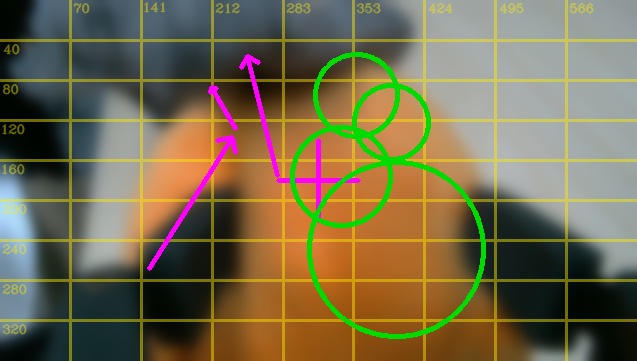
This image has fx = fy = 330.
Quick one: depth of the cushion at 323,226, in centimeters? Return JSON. {"answer_cm": 9.0}
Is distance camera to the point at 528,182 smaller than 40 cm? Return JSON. {"answer": true}
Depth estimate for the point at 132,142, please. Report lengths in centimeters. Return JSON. {"answer_cm": 21.1}
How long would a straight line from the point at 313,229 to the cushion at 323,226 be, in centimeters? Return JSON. {"answer_cm": 0.3}
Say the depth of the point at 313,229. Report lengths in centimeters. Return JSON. {"answer_cm": 9.0}
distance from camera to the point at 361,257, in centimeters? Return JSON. {"answer_cm": 8.8}
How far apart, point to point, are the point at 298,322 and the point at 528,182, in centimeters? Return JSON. {"answer_cm": 18.1}
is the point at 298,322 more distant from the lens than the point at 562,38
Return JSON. {"answer": false}
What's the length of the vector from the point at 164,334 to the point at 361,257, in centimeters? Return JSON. {"answer_cm": 5.0}
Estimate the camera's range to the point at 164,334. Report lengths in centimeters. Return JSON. {"answer_cm": 6.4}
